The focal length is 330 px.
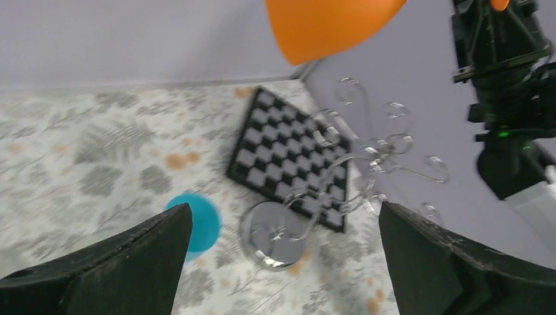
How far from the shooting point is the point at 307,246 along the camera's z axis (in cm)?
72.8

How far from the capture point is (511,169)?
1.254 ft

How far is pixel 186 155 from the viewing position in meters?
0.692

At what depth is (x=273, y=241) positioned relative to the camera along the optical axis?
0.670m

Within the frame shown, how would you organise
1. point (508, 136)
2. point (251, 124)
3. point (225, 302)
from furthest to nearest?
point (251, 124) > point (225, 302) > point (508, 136)

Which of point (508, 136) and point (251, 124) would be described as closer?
point (508, 136)

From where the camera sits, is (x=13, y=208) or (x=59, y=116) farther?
(x=59, y=116)

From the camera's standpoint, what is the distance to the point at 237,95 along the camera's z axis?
0.871m

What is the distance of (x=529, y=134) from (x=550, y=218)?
0.108m

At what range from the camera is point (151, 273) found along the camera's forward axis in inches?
4.22

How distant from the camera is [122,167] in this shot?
1.999 feet

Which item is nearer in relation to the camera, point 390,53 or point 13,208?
point 13,208

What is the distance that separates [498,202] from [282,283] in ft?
1.725

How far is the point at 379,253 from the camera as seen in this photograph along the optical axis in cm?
83.1

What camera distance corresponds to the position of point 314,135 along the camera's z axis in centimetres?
91.1

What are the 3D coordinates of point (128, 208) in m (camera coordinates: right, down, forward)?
(-0.255, 0.087, 0.576)

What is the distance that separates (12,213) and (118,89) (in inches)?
12.01

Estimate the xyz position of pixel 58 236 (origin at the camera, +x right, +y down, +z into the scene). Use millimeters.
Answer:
(-326, 117, 501)

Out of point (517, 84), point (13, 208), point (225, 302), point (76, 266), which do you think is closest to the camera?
point (76, 266)

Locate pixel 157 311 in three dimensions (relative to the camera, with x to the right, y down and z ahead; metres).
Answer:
(-0.040, 0.051, 0.111)

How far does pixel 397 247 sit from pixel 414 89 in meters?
0.793

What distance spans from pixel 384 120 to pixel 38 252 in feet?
2.619

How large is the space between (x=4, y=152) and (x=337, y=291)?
2.130 feet
